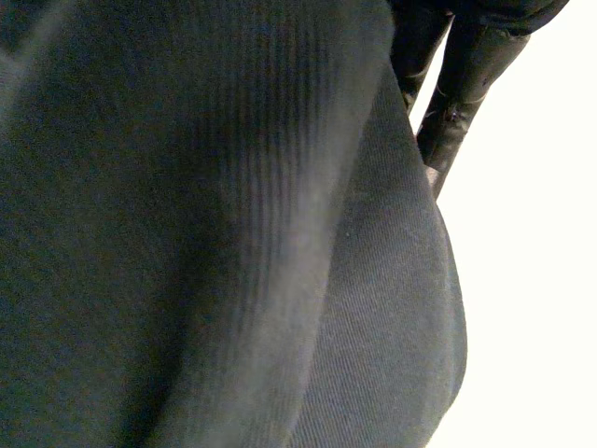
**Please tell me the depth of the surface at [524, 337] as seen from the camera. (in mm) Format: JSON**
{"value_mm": 438}

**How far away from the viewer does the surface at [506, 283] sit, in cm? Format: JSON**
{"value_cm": 45}

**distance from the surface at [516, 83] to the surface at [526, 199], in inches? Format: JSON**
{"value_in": 6}

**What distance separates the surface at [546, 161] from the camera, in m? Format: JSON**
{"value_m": 0.46}

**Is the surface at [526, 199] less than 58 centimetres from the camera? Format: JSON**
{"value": true}

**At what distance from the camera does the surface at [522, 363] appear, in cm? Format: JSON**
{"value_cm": 44}

